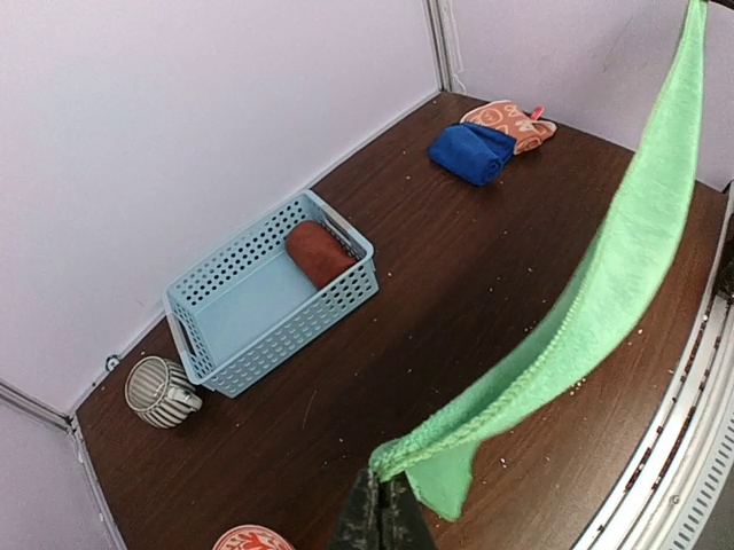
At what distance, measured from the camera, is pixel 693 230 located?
0.483 metres

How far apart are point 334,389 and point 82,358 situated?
0.512m

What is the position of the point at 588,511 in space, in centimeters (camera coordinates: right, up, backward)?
(22.9, -24.2, -32.4)

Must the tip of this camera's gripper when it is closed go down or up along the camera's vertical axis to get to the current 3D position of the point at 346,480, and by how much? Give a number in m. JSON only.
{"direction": "down", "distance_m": 0.173}

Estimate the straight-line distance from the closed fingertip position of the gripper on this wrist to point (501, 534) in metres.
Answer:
0.347

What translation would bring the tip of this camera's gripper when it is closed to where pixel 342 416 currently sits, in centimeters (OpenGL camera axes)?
(-4.4, -10.8, -36.8)

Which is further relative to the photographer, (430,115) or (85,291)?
(430,115)

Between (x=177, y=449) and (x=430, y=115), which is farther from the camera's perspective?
(x=430, y=115)

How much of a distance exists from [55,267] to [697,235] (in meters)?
1.053

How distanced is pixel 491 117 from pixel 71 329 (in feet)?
2.945

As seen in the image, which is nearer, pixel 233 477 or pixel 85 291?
pixel 233 477

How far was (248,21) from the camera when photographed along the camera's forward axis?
0.517 m

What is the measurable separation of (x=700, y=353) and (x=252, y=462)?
23.82 inches

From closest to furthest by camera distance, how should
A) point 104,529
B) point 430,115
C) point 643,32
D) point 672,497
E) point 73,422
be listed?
point 672,497 < point 104,529 < point 643,32 < point 73,422 < point 430,115

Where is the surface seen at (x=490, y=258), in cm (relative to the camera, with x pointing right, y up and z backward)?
(16.7, 4.2, -54.8)

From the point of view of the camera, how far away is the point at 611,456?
1.149ft

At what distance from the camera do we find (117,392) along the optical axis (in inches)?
22.19

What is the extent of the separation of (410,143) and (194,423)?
65.9 centimetres

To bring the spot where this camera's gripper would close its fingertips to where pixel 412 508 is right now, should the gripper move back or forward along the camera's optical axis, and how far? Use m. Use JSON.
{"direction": "back", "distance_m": 0.021}

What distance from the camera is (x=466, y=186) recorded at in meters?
0.650

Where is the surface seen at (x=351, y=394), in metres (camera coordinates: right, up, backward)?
(-0.032, -0.137, -0.476)

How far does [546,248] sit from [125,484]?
2.434 ft

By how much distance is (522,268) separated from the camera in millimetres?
525

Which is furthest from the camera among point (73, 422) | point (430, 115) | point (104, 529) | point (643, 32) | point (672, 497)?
point (430, 115)

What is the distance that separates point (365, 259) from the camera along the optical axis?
0.493 meters

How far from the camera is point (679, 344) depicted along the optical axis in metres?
0.397

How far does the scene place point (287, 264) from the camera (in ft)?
2.070
